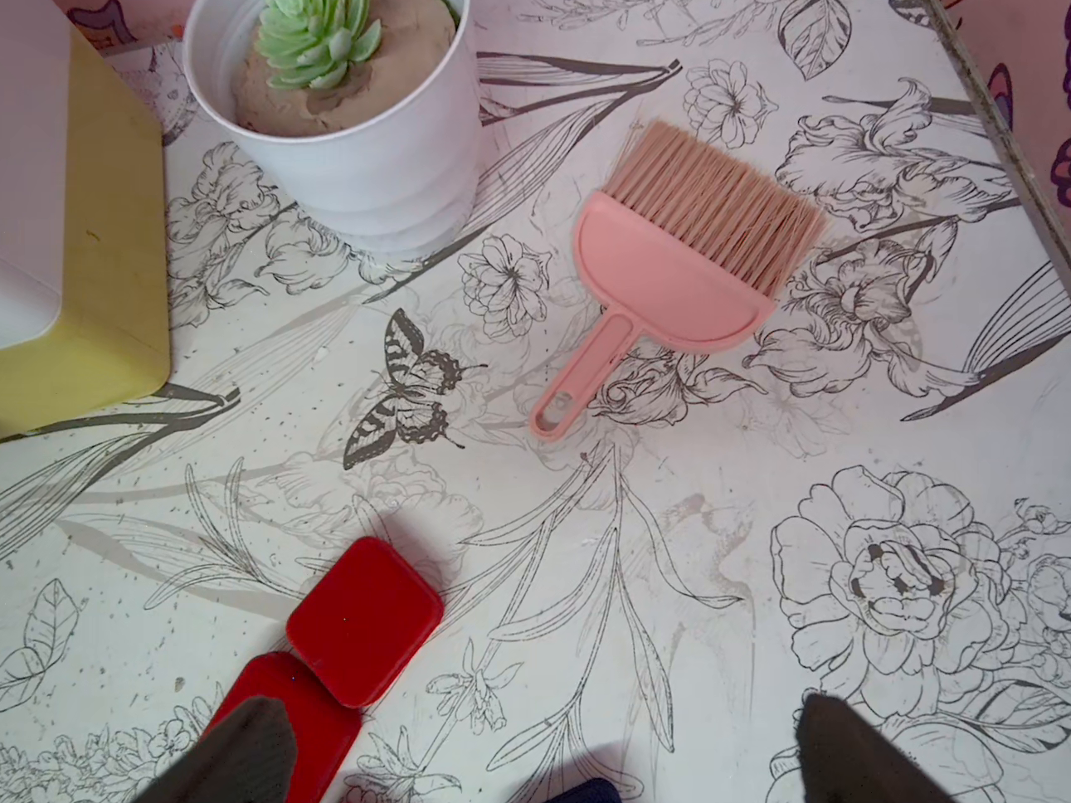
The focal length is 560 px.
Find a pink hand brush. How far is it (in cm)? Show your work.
Pixel: (690, 242)
Edge pixels: (575, 262), (726, 349)
Size in pixels = √((726 − 575)² + (349 − 262)²) = 174 px
Real size ≈ 9.7 cm
Distance = focal length × real size ÷ size in pixels = 560 × 9.7 ÷ 174 = 31.2 cm
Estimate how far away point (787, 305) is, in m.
0.31
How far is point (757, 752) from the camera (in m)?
0.25
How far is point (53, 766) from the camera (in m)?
0.28
